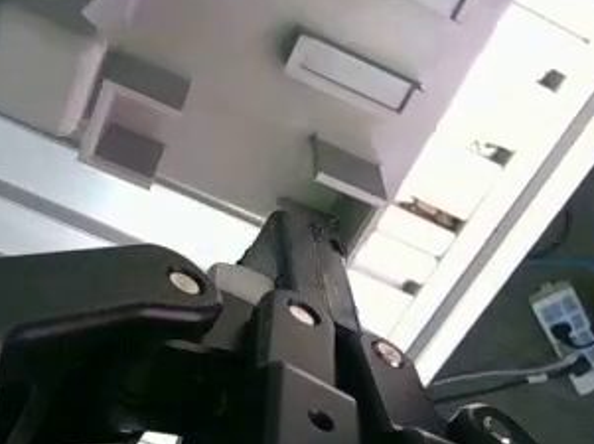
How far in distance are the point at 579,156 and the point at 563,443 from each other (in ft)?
4.221

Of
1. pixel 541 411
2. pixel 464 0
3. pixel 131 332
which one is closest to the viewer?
pixel 131 332

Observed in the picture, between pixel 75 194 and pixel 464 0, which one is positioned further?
pixel 75 194

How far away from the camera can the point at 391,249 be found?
1.294 feet

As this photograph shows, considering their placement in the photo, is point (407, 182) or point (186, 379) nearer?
point (186, 379)

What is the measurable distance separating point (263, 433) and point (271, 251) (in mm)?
72

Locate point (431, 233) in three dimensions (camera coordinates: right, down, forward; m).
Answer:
(0.065, 0.007, 0.391)

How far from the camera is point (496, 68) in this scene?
35.6 centimetres

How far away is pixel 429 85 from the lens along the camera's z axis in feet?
1.142

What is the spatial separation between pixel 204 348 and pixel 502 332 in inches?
53.27

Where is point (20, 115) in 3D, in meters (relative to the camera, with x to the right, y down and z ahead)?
(-0.074, -0.028, 0.208)

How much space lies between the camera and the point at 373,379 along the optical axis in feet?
0.381

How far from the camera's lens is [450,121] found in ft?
1.200

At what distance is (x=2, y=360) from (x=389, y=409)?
5.4 cm

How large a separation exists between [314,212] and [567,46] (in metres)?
0.131

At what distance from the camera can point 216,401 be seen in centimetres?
11.0

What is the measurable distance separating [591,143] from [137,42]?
209 millimetres

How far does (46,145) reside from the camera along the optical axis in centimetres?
36.5

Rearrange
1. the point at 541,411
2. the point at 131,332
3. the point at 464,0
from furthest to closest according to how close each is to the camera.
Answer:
the point at 541,411 > the point at 464,0 > the point at 131,332

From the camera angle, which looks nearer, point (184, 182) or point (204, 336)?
point (204, 336)

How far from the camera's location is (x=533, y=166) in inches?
14.80

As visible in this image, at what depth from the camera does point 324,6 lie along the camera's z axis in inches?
13.09

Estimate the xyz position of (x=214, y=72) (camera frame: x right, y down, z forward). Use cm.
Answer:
(-3.6, -6.4, 34.4)
